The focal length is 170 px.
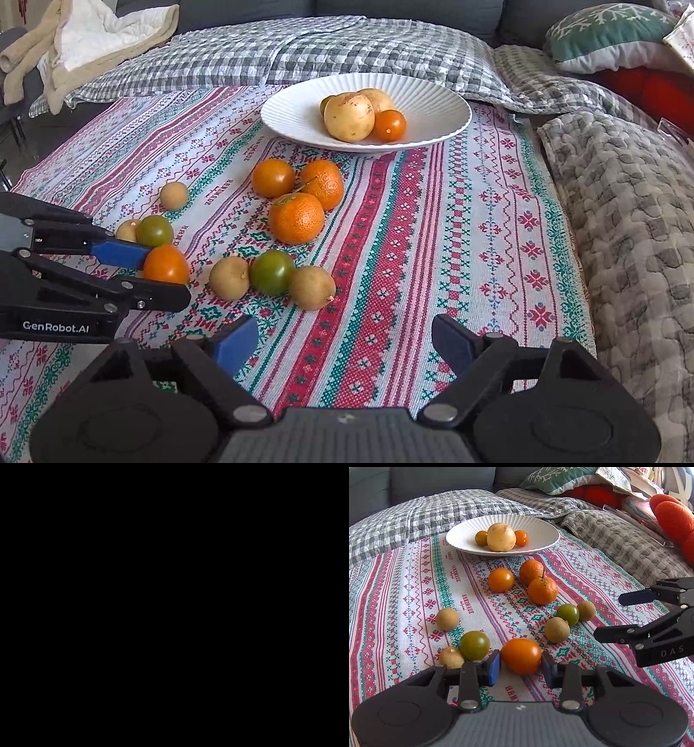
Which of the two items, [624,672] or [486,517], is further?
[486,517]

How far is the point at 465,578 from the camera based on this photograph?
0.250 m

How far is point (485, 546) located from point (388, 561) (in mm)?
224

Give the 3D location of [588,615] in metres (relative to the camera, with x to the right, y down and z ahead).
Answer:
(0.080, 0.010, 0.196)

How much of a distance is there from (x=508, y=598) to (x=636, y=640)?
0.162 m

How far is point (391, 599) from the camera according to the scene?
0.662 ft

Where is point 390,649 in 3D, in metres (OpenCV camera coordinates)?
(-0.148, 0.046, 0.149)

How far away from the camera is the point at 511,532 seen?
0.902ft

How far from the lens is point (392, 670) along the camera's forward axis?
132mm

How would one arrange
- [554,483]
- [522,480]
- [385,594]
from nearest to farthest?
[385,594]
[554,483]
[522,480]

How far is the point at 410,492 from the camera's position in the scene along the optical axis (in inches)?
22.80

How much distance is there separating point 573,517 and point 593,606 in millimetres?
331

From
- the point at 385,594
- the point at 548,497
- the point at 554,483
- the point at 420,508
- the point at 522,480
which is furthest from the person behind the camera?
the point at 522,480

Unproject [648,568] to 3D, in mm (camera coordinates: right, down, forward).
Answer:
(261, -83, 276)

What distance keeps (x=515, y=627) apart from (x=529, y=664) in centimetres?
6.2

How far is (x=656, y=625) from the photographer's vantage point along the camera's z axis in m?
0.109

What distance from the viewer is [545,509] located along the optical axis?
1.505 ft

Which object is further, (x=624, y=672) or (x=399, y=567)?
(x=399, y=567)

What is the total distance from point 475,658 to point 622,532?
0.408 metres

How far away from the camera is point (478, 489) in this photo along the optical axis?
0.688m

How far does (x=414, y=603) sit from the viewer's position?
0.676 ft

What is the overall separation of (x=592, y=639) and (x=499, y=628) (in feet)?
0.352

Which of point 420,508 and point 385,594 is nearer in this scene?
point 385,594
